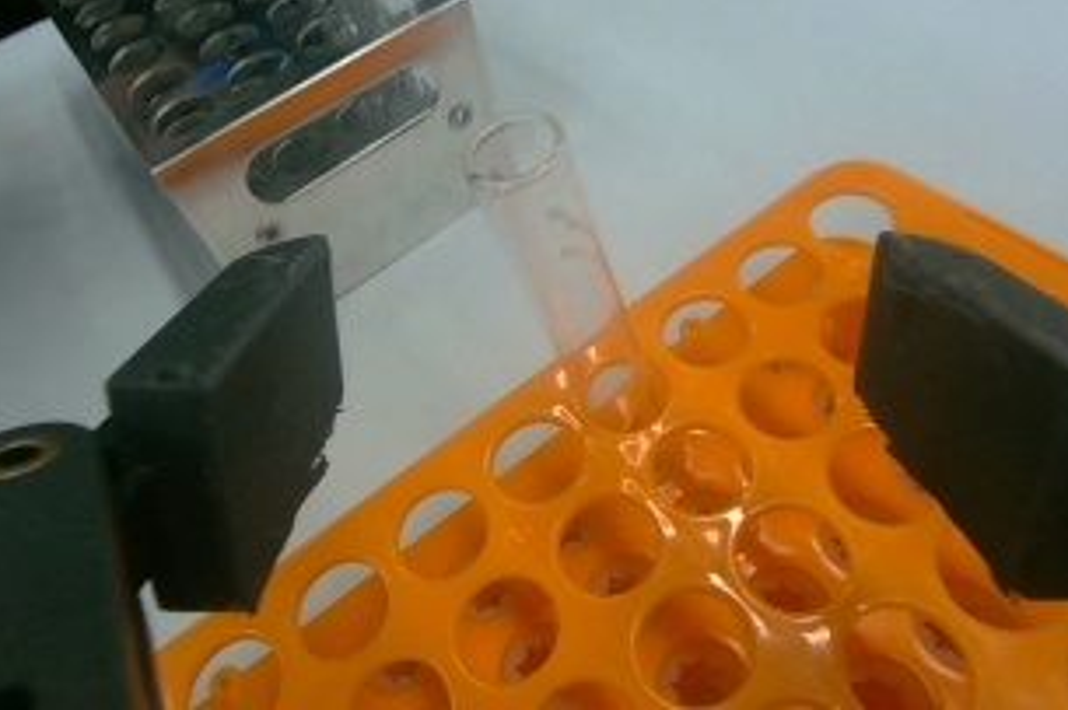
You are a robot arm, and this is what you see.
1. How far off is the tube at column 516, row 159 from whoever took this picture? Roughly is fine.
about 11 cm
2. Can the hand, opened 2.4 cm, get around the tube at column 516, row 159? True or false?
true
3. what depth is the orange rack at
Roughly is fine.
about 13 cm
